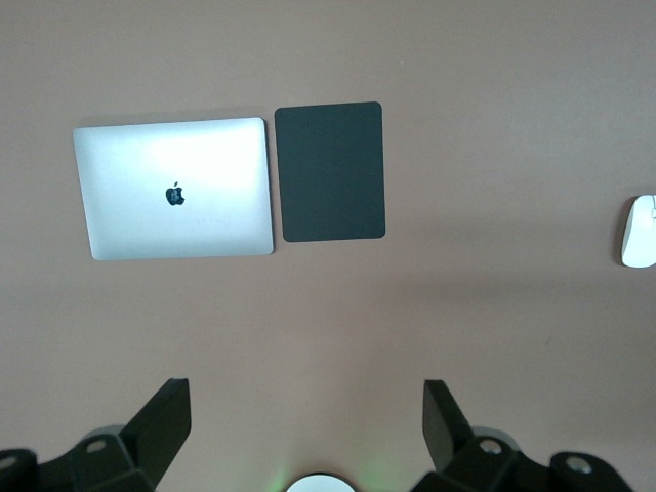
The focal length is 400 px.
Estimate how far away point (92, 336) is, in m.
0.684
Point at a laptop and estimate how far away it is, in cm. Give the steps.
Pixel: (174, 190)
Opposite edges: (83, 196), (269, 185)
Apparent size = √((269 - 83)² + (196 - 185)²) = 186 px
Physical size ≈ 30.6 cm
Distance from the camera = focal length · physical size / apparent size = 400 · 30.6 / 186 = 65.8 cm
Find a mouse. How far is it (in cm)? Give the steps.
Pixel: (639, 246)
Opposite edges: (639, 197), (639, 267)
Apparent size = 267 - 197 = 70 px
Physical size ≈ 11.0 cm
Distance from the camera = focal length · physical size / apparent size = 400 · 11.0 / 70 = 62.9 cm
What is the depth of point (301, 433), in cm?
70.5
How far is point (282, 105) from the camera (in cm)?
60.3
